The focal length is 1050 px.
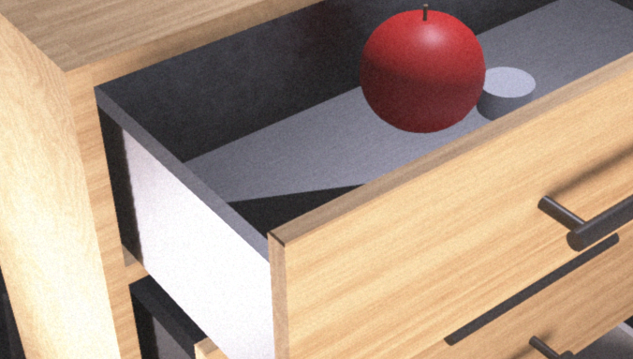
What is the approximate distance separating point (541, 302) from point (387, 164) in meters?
0.212

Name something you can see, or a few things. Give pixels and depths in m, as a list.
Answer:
- cap (505,92): 0.665 m

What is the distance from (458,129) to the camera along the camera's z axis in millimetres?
668

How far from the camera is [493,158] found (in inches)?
18.67

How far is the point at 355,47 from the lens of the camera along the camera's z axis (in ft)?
2.258

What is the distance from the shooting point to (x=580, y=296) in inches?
32.08

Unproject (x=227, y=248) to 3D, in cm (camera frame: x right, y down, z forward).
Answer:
(-4.0, 3.1, 46.8)

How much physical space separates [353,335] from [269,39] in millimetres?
230

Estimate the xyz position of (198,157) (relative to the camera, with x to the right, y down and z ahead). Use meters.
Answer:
(-0.073, -0.013, 0.649)

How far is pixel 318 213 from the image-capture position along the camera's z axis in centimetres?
42.9

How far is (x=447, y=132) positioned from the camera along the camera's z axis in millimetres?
666

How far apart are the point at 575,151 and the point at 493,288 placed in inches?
3.19

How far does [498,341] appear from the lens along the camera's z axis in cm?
76.7

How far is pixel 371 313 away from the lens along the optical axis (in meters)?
0.475
